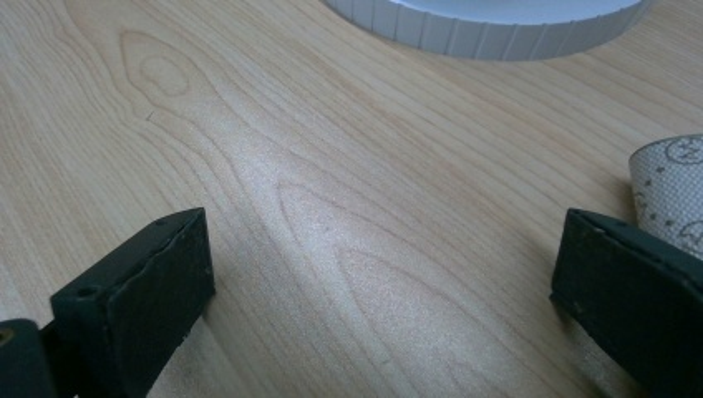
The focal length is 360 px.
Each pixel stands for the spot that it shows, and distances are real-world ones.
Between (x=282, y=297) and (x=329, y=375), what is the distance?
0.073 ft

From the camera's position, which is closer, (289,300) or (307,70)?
(289,300)

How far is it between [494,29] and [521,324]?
9.6 centimetres

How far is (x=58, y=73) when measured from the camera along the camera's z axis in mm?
131

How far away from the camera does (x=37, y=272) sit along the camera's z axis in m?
0.097

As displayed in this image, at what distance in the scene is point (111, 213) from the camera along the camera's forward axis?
105mm

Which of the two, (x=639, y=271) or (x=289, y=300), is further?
(x=289, y=300)

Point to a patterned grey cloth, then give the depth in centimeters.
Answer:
(672, 181), 8.8 centimeters

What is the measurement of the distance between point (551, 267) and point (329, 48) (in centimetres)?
10.6

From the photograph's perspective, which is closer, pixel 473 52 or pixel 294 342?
pixel 294 342

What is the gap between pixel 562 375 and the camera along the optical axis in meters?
0.085

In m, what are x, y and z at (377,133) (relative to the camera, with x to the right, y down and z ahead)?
(0.009, -0.021, 0.118)

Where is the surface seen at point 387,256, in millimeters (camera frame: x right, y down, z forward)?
(10, 16, 99)

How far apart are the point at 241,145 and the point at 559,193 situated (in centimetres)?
10.0

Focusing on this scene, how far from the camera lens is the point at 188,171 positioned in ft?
0.366

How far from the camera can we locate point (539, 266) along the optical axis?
9.7 centimetres

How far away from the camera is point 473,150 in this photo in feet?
0.377

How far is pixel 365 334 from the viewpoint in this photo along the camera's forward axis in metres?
0.089
